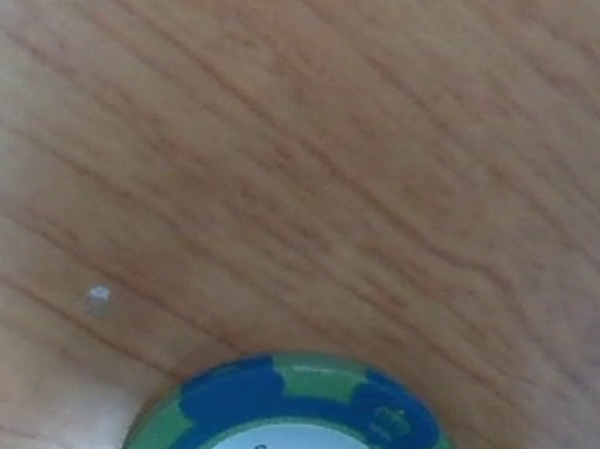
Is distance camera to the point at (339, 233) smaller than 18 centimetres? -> yep
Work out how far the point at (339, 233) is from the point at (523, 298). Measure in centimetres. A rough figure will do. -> 2 centimetres
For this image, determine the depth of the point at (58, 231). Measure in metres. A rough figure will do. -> 0.08 metres
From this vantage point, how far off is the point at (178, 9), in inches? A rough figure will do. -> 3 inches
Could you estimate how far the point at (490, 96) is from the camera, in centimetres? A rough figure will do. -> 8 centimetres
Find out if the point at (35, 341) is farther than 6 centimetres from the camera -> yep
